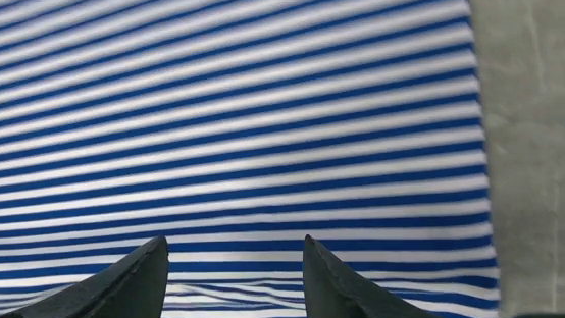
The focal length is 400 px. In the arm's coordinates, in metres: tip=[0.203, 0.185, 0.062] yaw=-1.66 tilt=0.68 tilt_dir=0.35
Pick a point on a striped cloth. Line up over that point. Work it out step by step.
Striped cloth: pixel (234, 107)
Where the gripper would land: (273, 210)
Offset right in the image ≈ -0.019 m
Offset up in the image ≈ 0.049 m
Image right, in the arm's axes = (cos(yaw), sin(yaw)) = (cos(-1.66), sin(-1.66)) = (-0.089, -0.996)
Image up, in the arm's axes = (-sin(yaw), cos(yaw)) = (0.996, -0.089)
Move = offset right × image right + offset up × image up = -0.019 × (-0.089, -0.996) + 0.049 × (0.996, -0.089) = (0.050, 0.015) m
New position = tip + move = (0.203, 0.185) + (0.050, 0.015) = (0.253, 0.200) m
Length of the move = √(0.050² + 0.015²) = 0.052 m
Lined up before the move (within 0.02 m)? 0.052 ≥ 0.02, so no
